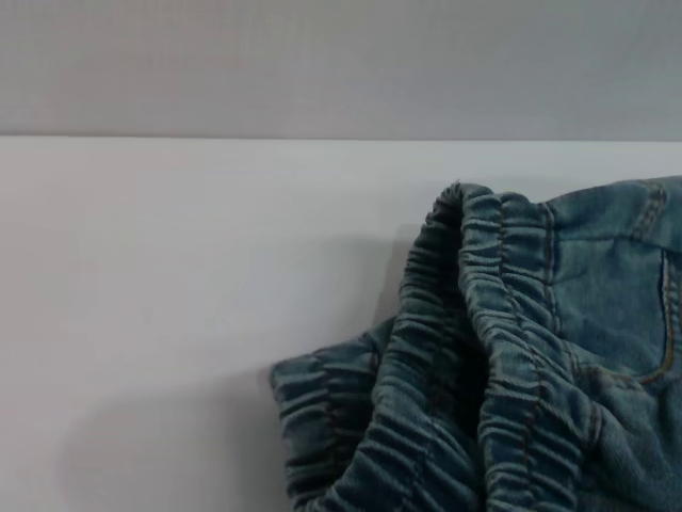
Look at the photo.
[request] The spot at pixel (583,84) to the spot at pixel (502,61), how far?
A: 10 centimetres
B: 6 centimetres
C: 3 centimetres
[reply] B
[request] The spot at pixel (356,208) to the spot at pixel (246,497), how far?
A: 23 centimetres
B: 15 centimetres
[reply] B
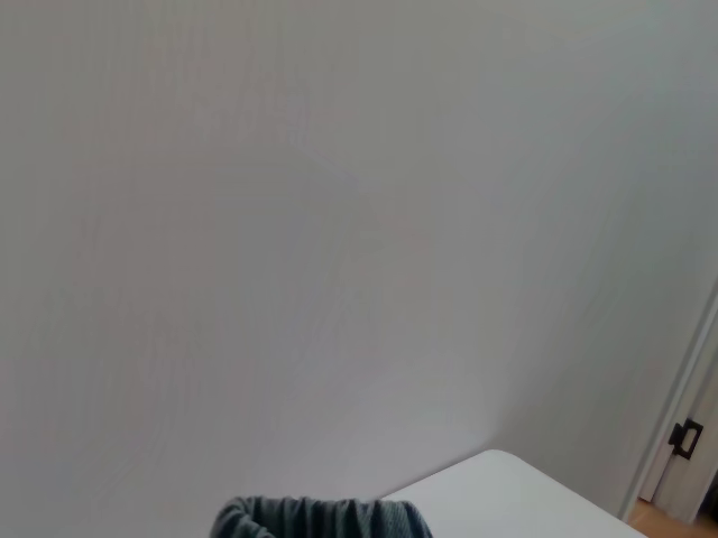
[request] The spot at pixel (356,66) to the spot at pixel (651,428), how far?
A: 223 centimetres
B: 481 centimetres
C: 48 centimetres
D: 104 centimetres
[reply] D
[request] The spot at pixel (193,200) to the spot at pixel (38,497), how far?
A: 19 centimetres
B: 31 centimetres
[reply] A
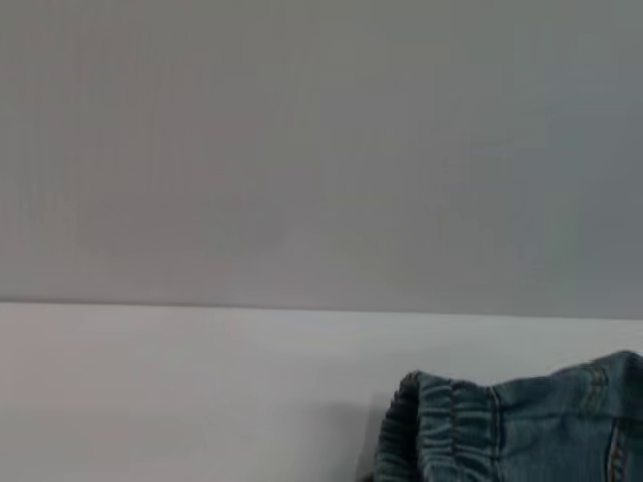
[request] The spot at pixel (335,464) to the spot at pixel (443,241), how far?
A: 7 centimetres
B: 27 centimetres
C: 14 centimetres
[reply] C
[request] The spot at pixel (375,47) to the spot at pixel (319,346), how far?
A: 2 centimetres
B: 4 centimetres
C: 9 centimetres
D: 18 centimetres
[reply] D
